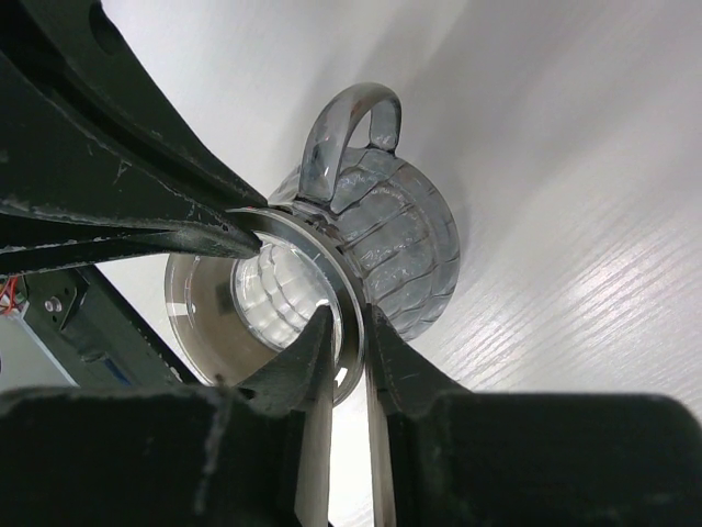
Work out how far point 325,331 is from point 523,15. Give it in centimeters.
Roughly 16.5 cm in a straight line.

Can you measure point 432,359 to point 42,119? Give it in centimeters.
approx 21.8 cm

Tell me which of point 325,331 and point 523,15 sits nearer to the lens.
I'd say point 325,331.

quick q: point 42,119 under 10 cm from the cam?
Yep.

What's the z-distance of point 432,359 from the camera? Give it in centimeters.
I'd say 24.9 cm.

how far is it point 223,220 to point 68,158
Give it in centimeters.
Approximately 5.1 cm.

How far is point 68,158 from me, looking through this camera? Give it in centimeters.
About 7.5 cm from the camera.

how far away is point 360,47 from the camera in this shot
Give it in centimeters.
21.7 cm.

